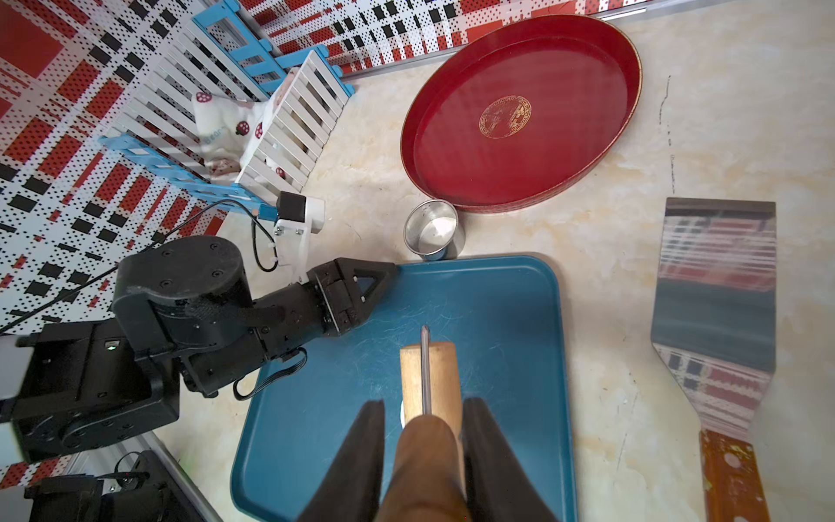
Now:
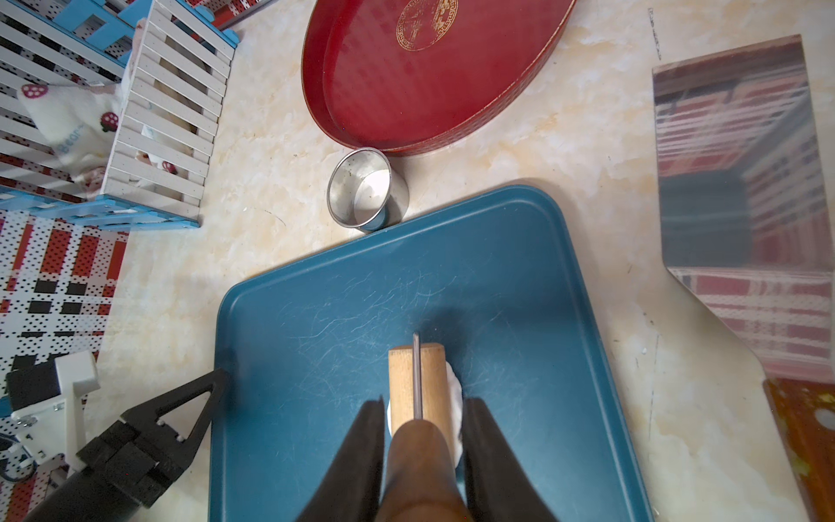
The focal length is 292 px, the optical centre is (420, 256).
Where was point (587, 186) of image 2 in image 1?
[603, 269]
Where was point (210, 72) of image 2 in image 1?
[328, 111]
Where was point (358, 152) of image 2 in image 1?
[435, 201]
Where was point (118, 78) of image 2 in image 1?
[255, 98]
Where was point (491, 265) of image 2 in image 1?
[519, 309]
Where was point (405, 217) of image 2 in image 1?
[458, 256]
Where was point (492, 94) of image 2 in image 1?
[544, 185]
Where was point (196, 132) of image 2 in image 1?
[306, 151]
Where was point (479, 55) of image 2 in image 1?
[539, 154]
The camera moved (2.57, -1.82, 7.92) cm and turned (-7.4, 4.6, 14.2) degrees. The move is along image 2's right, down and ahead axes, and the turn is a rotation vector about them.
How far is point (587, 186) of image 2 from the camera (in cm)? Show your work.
Match in image 1: (603, 269)
Lens distortion: small
With the camera's turn undone = (603, 269) rotated by (7.4, -4.6, -14.2) degrees = (567, 191)
Parallax in x = 567 − 587 = -20 px
Pixels from centre = 567 − 420 = 147 px
Depth = (focal length × move right − pixels from centre × move ahead) ÷ parallax = (292 × 2.57 − 147 × 7.92) ÷ (-20) = (750.44 − 1164.24) ÷ (-20) = -413.8 ÷ (-20) = 20.7 cm
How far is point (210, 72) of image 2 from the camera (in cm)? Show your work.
Match in image 1: (328, 111)
Lens distortion: small, but non-square pixels can throw off triangulation
Depth by eye ≈ 45.1 cm
